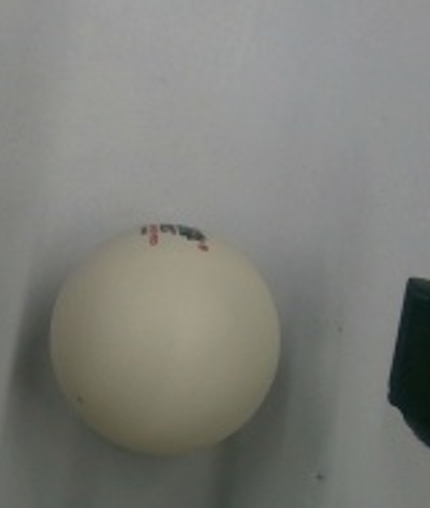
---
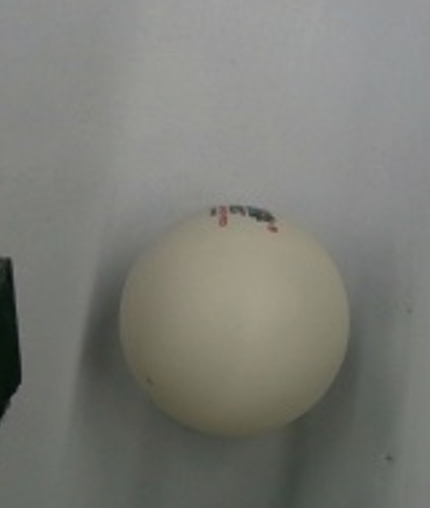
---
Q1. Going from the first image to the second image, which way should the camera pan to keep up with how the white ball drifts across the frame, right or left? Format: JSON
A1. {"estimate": "right"}

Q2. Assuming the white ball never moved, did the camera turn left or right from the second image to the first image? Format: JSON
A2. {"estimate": "right"}

